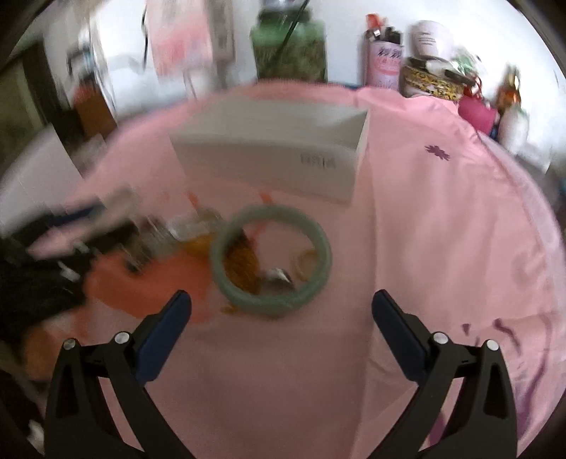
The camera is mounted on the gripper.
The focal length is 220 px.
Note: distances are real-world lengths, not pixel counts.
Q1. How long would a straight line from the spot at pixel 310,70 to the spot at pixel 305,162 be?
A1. Approx. 224 mm

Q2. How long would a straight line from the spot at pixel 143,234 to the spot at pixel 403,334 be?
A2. Approx. 197 mm

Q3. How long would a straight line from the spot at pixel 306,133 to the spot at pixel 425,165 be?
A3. Approx. 134 mm

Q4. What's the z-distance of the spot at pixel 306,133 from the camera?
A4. Approx. 218 mm

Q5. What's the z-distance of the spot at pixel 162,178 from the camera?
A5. Approx. 226 mm

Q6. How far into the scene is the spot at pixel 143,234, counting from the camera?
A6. Approx. 163 mm

